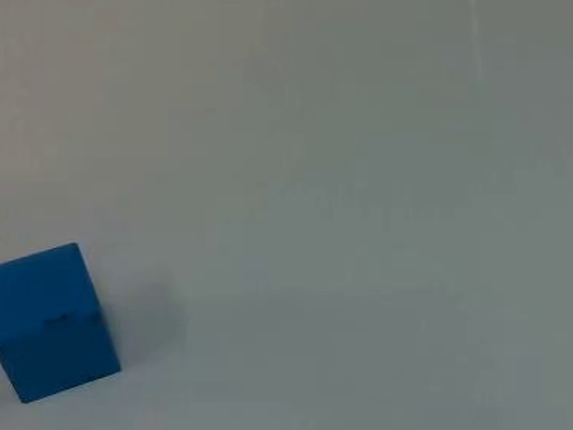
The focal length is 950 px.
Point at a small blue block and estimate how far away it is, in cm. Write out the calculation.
Location: (47, 329)
Endpoints: (23, 257), (67, 389)
Size in pixels = sqrt((67 - 23)**2 + (389 - 257)**2) = 139 px
Physical size ~ 6.7 cm
Depth = focal length * physical size / size in pixels = 950 * 6.7 / 139 = 45.8 cm
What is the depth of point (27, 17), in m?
0.69
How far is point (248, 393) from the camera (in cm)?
46.9
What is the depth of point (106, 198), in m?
0.56
